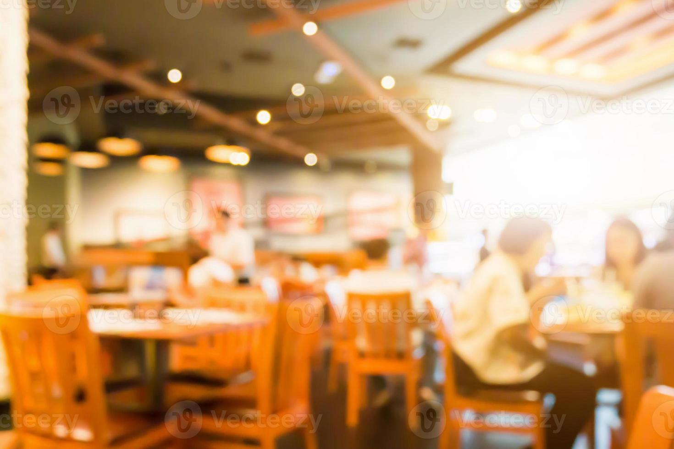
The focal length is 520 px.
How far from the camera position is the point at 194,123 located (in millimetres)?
9359

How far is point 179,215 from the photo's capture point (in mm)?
11141

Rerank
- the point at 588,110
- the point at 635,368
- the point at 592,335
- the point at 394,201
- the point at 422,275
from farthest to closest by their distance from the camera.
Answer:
the point at 394,201, the point at 588,110, the point at 422,275, the point at 592,335, the point at 635,368

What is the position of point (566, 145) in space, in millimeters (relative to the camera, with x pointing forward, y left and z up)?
(7516, -3340, 1142)

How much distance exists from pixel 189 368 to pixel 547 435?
81.1 inches

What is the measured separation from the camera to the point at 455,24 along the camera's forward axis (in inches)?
204

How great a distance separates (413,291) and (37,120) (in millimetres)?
7337

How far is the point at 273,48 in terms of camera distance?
5898mm

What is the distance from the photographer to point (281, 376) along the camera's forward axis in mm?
2291

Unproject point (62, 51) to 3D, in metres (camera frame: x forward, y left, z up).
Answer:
(5.27, 2.80, 1.76)

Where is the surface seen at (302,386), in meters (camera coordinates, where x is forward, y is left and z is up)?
(2.51, 0.17, -0.79)

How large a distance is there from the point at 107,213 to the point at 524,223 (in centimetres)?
903

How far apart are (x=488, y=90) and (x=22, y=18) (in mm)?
5934

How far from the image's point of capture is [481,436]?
330cm

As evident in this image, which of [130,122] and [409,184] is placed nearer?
[130,122]

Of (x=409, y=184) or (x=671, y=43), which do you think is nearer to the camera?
(x=671, y=43)

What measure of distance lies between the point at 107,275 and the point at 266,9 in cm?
433

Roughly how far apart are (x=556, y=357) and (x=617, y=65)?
4.71 metres

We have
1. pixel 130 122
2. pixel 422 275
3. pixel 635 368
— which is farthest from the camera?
pixel 130 122

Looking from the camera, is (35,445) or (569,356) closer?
(35,445)

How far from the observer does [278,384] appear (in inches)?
90.4

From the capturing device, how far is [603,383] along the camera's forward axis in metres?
2.72

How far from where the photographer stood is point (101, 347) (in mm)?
3113
